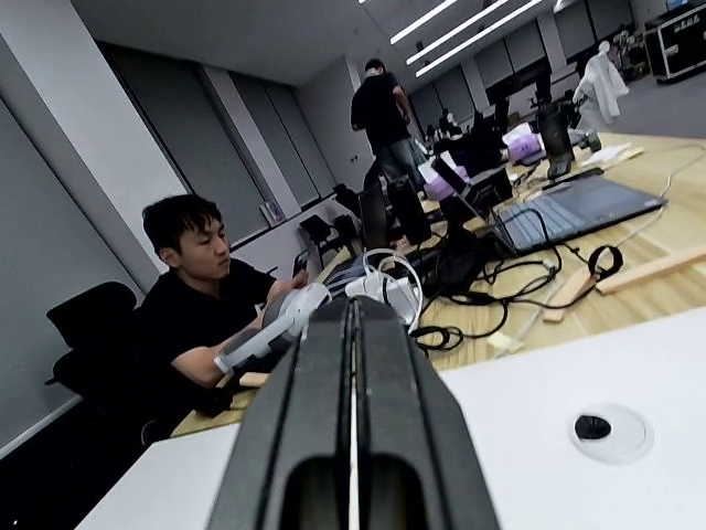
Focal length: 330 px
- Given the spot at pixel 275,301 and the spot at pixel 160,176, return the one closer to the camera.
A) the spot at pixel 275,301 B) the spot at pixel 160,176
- A
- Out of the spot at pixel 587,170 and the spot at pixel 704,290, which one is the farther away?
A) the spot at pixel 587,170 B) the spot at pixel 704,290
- A
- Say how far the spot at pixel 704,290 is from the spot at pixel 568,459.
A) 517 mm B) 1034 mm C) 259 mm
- C
